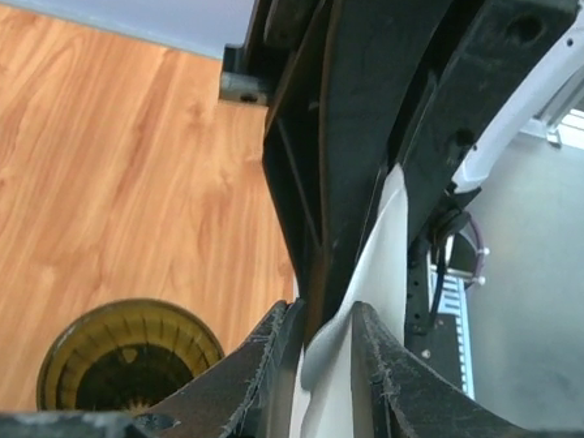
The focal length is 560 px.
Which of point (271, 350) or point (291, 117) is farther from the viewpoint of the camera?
point (291, 117)

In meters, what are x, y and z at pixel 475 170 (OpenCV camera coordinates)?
(0.164, -0.043, 0.497)

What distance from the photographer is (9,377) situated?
0.475 meters

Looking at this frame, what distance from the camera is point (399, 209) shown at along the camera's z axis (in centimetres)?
14.6

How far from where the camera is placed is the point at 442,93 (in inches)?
5.20

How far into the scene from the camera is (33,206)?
0.572 m

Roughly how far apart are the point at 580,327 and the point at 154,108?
565 mm

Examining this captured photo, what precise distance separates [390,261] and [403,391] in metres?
0.065

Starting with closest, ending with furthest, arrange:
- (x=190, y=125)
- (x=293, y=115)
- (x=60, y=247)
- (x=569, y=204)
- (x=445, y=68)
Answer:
(x=445, y=68) → (x=293, y=115) → (x=60, y=247) → (x=190, y=125) → (x=569, y=204)

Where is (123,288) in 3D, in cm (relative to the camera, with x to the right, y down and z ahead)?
(-15.9, 6.7, 54.4)

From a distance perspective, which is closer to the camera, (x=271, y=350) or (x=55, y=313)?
(x=271, y=350)

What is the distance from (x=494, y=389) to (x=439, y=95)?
50.8 cm

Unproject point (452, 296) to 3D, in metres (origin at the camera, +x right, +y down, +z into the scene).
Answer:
(0.181, 0.087, 0.620)

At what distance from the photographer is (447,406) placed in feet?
0.261

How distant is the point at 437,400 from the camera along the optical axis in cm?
8.1

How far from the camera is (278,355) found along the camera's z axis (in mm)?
103

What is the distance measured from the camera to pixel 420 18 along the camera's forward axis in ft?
0.383

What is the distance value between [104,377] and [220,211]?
0.914 ft

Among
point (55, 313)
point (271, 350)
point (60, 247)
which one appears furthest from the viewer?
point (60, 247)

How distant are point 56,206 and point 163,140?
14.3cm

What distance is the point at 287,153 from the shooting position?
191 mm

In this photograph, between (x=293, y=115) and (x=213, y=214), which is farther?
(x=213, y=214)

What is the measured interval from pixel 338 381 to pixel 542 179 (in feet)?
2.332
